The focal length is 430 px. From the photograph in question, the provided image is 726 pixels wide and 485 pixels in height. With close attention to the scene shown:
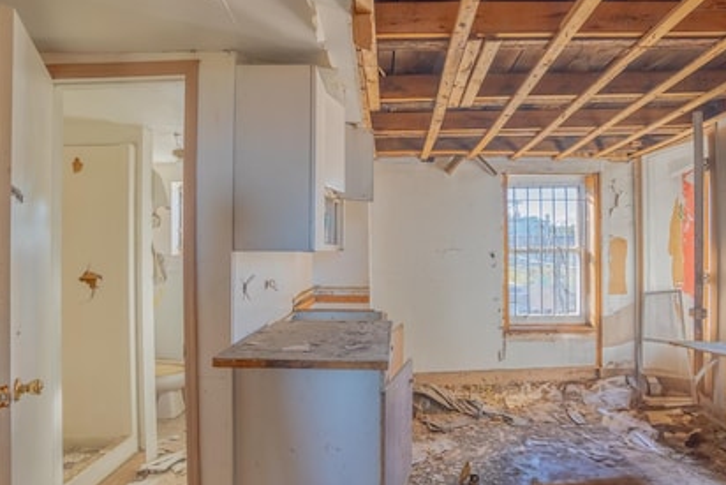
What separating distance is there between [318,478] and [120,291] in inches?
67.0

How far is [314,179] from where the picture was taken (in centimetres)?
183

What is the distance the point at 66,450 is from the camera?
2.75 meters

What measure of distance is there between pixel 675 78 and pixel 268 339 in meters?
2.47

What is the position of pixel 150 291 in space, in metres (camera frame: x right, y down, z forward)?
(-1.33, 0.32, 2.87)

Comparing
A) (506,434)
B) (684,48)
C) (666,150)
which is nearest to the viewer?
(684,48)

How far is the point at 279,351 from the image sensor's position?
1740mm

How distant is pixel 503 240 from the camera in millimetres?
4171

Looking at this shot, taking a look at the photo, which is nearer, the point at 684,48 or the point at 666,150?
the point at 684,48

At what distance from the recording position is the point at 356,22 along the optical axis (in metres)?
1.54

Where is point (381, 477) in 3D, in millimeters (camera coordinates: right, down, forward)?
(93, 1035, 1880)

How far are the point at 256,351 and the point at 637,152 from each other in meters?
3.86

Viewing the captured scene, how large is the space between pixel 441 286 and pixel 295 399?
2.57m

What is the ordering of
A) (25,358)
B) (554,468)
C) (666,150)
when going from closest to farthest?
(25,358) < (554,468) < (666,150)

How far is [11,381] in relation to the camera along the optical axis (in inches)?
54.4

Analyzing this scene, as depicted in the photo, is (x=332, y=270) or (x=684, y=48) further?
(x=332, y=270)

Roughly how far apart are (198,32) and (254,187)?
0.63 metres

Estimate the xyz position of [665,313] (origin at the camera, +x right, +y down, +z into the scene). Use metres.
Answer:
(2.87, 0.67, 3.78)

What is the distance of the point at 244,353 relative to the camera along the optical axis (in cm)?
173

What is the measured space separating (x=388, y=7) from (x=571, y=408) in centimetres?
350

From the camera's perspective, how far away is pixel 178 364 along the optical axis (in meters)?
3.86

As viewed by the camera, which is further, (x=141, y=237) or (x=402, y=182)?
(x=402, y=182)

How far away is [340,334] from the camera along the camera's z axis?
81.2 inches
